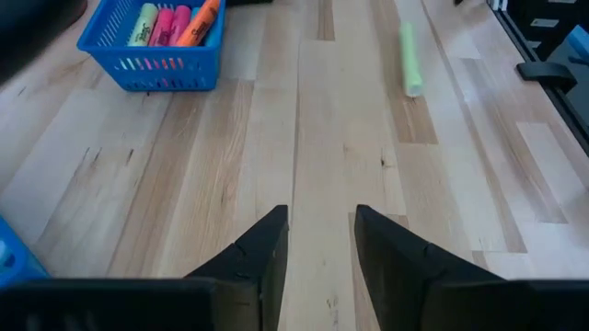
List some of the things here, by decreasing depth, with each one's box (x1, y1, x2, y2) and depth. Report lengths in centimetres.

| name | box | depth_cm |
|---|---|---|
| pink marker | [169, 6, 191, 46] | 32.2 |
| green marker | [399, 23, 423, 97] | 31.1 |
| pink marker | [149, 8, 174, 47] | 30.8 |
| orange marker | [176, 0, 220, 47] | 29.4 |
| blue plastic basket | [77, 0, 225, 91] | 27.4 |
| blue plastic container | [0, 217, 50, 288] | 14.1 |

